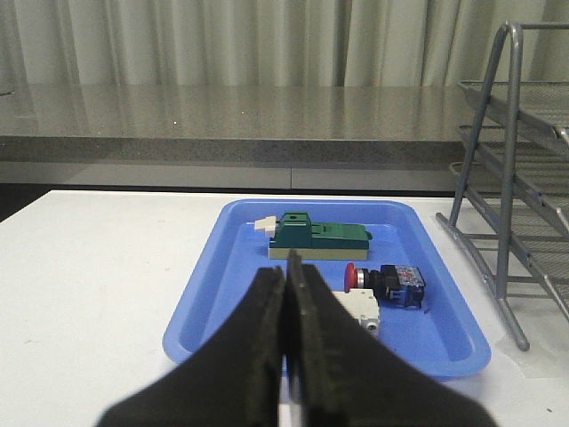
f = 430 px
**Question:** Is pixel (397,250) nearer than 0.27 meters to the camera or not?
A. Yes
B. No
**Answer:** B.

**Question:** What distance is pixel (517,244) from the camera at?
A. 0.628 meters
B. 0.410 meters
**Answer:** B.

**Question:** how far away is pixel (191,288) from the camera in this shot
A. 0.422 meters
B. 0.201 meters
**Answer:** A.

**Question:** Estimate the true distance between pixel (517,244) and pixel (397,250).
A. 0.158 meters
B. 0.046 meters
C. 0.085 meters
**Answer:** A.

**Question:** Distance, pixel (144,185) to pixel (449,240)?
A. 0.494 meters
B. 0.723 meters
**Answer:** A.

